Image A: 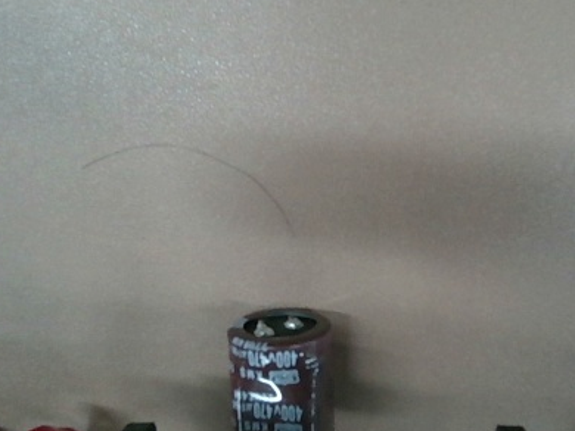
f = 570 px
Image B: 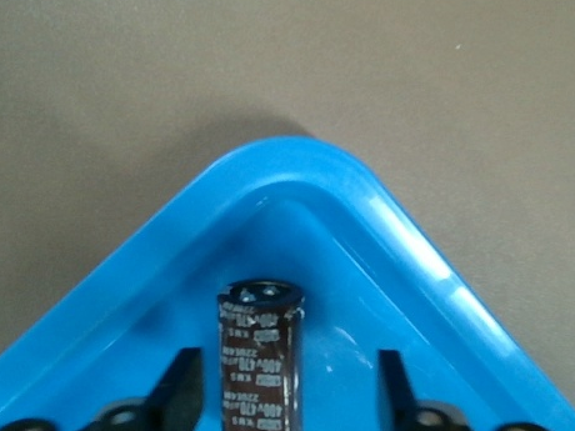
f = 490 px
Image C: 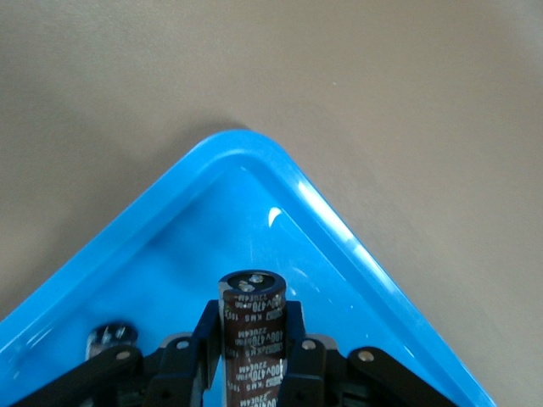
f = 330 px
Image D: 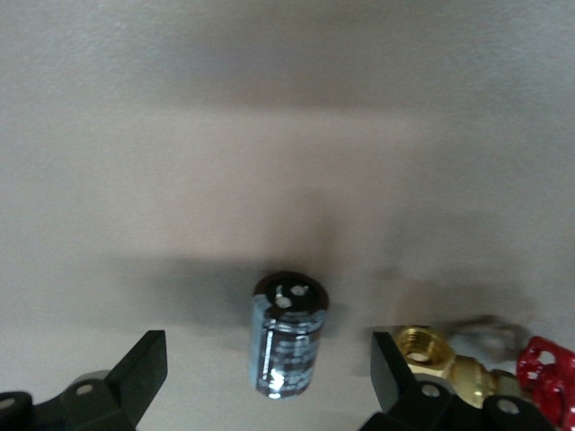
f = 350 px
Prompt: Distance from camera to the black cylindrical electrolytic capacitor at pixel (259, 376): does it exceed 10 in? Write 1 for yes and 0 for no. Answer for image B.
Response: 0

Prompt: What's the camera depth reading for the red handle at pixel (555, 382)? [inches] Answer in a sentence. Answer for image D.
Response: The camera's distance to the red handle at pixel (555, 382) comes out to 5.2 in.

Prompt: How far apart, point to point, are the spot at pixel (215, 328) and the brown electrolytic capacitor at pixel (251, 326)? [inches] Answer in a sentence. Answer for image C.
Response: Measured in 3D, the distance from the spot at pixel (215, 328) to the brown electrolytic capacitor at pixel (251, 326) is 0.6 in.

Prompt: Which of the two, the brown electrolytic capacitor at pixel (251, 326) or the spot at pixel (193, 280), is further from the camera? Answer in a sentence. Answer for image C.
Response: In terms of distance to the camera, between the brown electrolytic capacitor at pixel (251, 326) and the spot at pixel (193, 280) the larger belongs to the spot at pixel (193, 280).

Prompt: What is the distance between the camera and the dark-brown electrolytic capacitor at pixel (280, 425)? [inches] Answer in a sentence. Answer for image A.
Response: The distance between the lens and the dark-brown electrolytic capacitor at pixel (280, 425) is 6.2 in.

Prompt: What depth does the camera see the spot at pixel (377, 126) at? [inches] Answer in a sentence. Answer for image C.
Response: The z-distance from the camera to the spot at pixel (377, 126) is 8.9 in.

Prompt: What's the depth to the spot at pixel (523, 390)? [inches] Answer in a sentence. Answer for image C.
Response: Looking through the camera, the spot at pixel (523, 390) is about 11.7 in away.

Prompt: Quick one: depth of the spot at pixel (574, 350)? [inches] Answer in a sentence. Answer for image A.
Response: Measured from the camera, the spot at pixel (574, 350) is 6.8 in away.

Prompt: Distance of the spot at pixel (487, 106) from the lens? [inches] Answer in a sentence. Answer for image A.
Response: The camera's distance to the spot at pixel (487, 106) comes out to 6.4 in.

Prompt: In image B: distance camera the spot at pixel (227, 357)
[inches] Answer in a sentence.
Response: In camera coordinates, the spot at pixel (227, 357) has a depth of 6.1 in.

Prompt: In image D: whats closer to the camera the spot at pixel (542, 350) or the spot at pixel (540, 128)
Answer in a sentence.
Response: Between the spot at pixel (542, 350) and the spot at pixel (540, 128), the lens is nearest to the spot at pixel (540, 128).

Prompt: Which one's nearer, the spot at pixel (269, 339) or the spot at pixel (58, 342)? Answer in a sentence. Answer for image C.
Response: When the spot at pixel (269, 339) and the spot at pixel (58, 342) are compared by distance to the camera, the closer is the spot at pixel (269, 339).

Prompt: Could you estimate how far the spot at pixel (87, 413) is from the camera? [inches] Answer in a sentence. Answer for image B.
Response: As far as I can tell, the spot at pixel (87, 413) is 7.3 in from the camera.

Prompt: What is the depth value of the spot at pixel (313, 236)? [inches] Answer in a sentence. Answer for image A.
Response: The camera is separated from the spot at pixel (313, 236) by 6.9 in.

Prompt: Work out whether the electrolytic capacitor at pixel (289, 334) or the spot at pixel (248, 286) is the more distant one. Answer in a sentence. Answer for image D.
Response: Looking at the electrolytic capacitor at pixel (289, 334) and the spot at pixel (248, 286), the one further back is the spot at pixel (248, 286).

